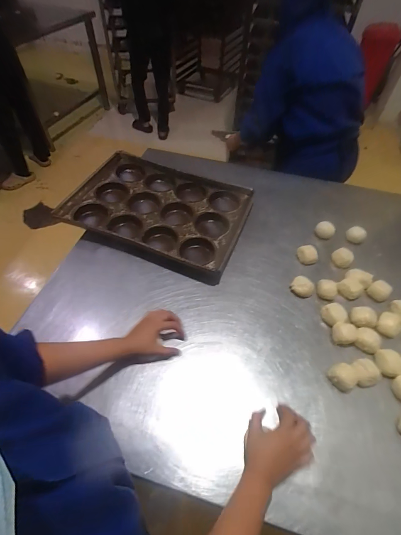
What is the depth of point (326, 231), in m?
0.845
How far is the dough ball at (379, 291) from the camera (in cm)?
75.2
